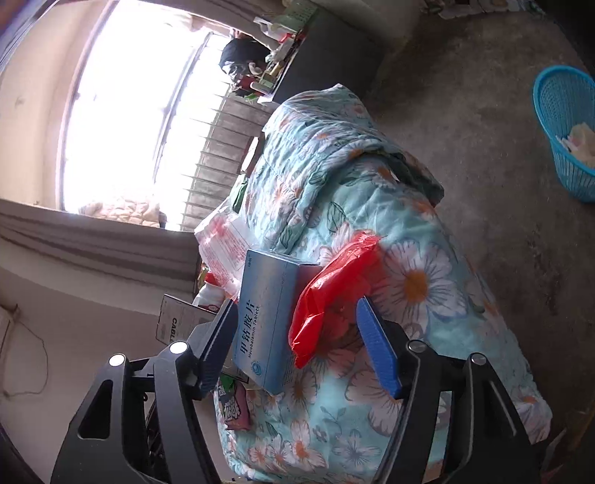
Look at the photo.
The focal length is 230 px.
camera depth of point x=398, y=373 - 66 mm.
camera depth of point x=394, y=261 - 143 mm.
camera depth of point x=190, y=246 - 1609 mm.
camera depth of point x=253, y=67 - 1079 mm.
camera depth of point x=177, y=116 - 1822 mm.
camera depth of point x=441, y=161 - 590 mm.
